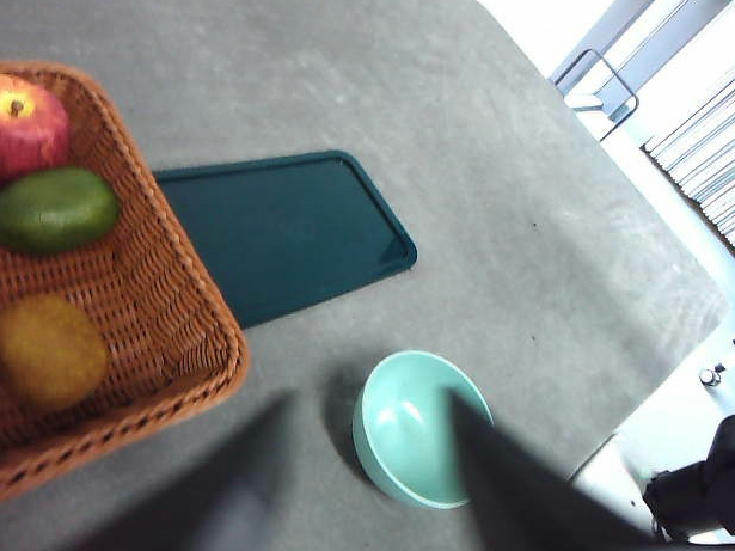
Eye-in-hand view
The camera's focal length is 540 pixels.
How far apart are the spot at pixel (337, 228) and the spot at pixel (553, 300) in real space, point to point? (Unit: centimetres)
29.8 cm

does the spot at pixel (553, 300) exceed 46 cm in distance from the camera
yes

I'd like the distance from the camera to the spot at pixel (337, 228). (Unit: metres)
0.550 m

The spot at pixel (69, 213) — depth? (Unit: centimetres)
35.8 cm

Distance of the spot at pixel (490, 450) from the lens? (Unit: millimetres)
91 mm

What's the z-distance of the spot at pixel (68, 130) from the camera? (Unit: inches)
14.9 in

